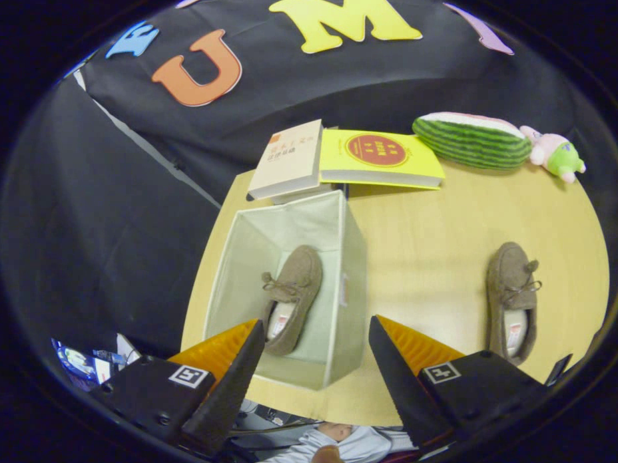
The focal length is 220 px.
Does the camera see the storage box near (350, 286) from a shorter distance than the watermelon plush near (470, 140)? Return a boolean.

True

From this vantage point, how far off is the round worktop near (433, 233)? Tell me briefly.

About 36.9cm.

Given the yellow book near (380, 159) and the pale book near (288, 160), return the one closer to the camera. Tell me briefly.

Closer: the yellow book

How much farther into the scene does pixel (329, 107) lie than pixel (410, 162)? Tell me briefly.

By about 15.4cm.

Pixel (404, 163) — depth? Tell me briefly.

Looks like 41.0cm.

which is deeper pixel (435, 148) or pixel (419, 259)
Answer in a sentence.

I think pixel (435, 148).

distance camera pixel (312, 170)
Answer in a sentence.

It's about 42.6cm away.

